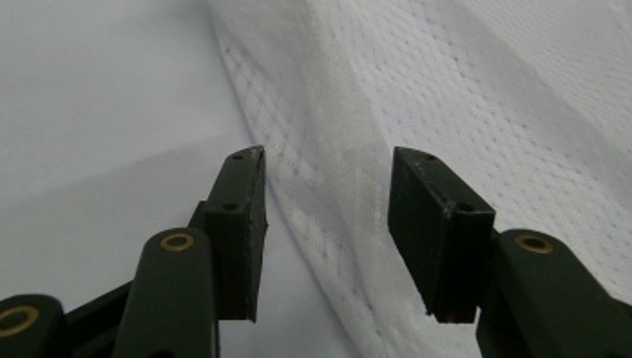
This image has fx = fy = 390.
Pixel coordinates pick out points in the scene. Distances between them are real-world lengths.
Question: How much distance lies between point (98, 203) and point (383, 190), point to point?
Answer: Approx. 8.5 cm

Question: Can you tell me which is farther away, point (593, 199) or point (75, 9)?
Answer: Point (593, 199)

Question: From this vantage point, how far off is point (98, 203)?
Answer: Approx. 11.0 cm

